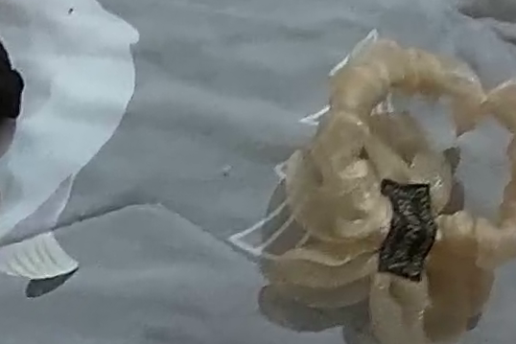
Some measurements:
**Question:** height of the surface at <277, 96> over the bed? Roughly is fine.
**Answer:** 0 centimetres.

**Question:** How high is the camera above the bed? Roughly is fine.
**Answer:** 16 centimetres.

